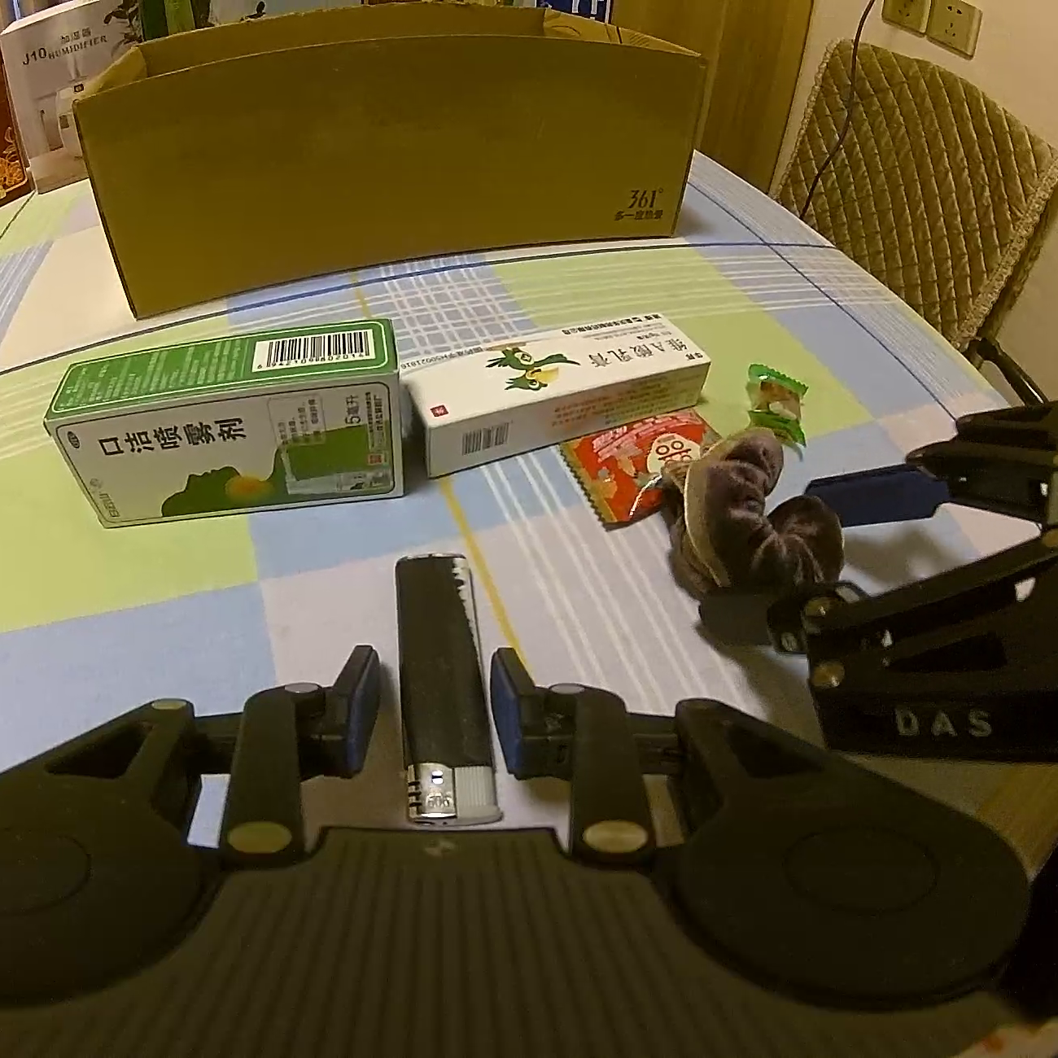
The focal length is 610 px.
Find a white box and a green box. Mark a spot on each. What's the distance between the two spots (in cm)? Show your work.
White box: pixel (555, 395), depth ≈ 21.3 cm
Green box: pixel (233, 428), depth ≈ 18.0 cm
Gap across the image ≈ 10.7 cm
Depth gap = 21.3 − 18.0 = 3.3 cm
Distance = √(gap across the image² + depth gap²) = √(10.7² + 3.3²) = 11.2 cm
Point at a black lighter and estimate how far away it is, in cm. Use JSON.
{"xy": [440, 664], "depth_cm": 15.8}
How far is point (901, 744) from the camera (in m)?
0.09
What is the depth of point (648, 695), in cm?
16.8
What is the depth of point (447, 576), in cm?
18.1
